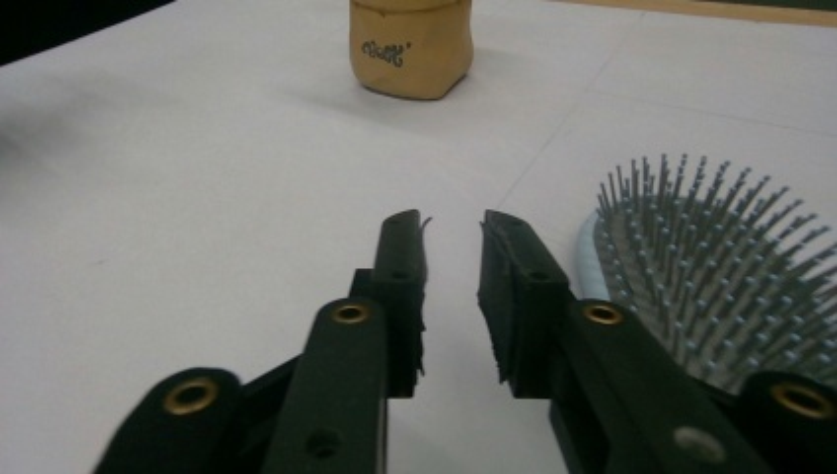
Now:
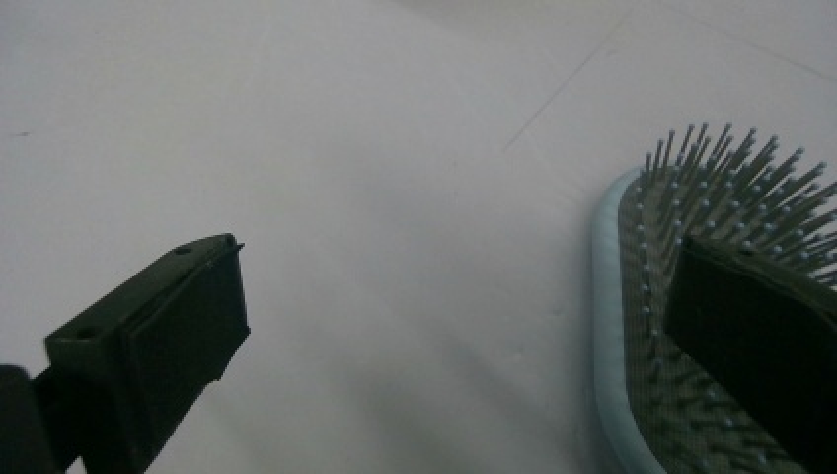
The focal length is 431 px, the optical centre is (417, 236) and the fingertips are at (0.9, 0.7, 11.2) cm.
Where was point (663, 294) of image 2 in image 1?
[645, 291]
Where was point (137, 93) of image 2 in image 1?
[188, 221]
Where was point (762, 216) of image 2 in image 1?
[709, 219]
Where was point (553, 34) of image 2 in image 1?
[517, 127]
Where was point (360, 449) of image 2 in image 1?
out of view
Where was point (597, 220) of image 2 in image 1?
[579, 248]
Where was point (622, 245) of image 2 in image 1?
[602, 261]
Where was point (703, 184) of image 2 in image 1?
[653, 206]
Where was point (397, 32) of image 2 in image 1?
[390, 146]
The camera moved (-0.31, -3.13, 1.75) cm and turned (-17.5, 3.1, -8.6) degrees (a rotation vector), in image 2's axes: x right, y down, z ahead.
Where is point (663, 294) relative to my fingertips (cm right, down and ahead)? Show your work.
Match in image 1: (645, 291)
Lens distortion: small
With the camera's turn undone = (645, 291) rotated by (17.5, -3.1, 8.6) degrees = (615, 190)
Disparity in y = 190 − 294 = -104 px
Pixels from centre = 190 − 236 = -46 px
Depth = (focal length × move down − pixels from centre × move ahead) ÷ disparity = (431 × (-3.13) − (-46) × 1.75) ÷ (-104) = (-1349.03 − (-80.5)) ÷ (-104) = -1268.53 ÷ (-104) = 12.2 cm
Right of the camera = (x − centre x) × depth ÷ focal length = (663 − 417) × 12.2 ÷ 431 = 7.0 cm
Down from the camera = (y − centre y) × depth ÷ focal length = (294 − 236) × 12.2 ÷ 431 = 1.6 cm
From the fingertips = (right, down, depth) − fingertips = (7.0, 1.6, 12.2) − (0.9, 0.7, 11.2) = (6.1, 0.9, 1.0) cm
Between the fingers? no
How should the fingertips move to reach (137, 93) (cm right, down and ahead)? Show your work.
Match in image 1: (188, 221)
Lens distortion: small
With the camera's turn undone = (188, 221) rotated by (17.5, -3.1, 8.6) degrees = (154, 40)
Disparity in y = 40 − 93 = -53 px
Pixels from centre = 40 − 236 = -196 px
Depth = (focal length × move down − pixels from centre × move ahead) ÷ disparity = (431 × (-3.13) − (-196) × 1.75) ÷ (-53) = (-1349.03 − (-343)) ÷ (-53) = -1006.03 ÷ (-53) = 19.0 cm
Right of the camera ≈ -12.5 cm
Down from the camera ≈ -6.4 cm
From the fingertips = (right, down, depth) − fingertips = (-12.5, -6.4, 19.0) − (0.9, 0.7, 11.2) = (-13.4, -7.1, 7.8) cm
Between the fingers? no
